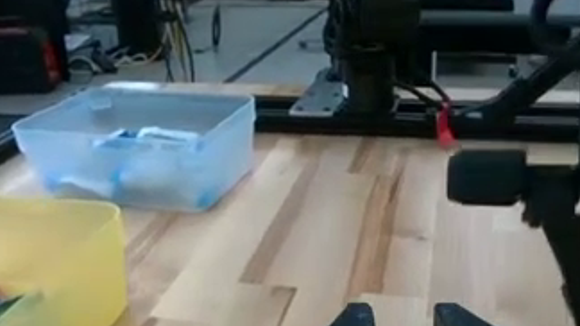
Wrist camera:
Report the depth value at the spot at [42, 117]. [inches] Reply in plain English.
The camera is separated from the spot at [42, 117] by 21.9 inches.

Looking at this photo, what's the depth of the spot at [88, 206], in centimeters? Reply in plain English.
The z-distance from the camera to the spot at [88, 206] is 37.6 centimeters.

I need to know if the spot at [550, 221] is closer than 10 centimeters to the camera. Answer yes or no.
no

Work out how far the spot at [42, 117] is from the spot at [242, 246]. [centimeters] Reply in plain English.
The distance separating the spot at [42, 117] and the spot at [242, 246] is roughly 24.2 centimeters.

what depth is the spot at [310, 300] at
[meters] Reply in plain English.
Seen from the camera, the spot at [310, 300] lies at a depth of 0.371 meters.

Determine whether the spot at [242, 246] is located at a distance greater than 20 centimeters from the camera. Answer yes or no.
yes

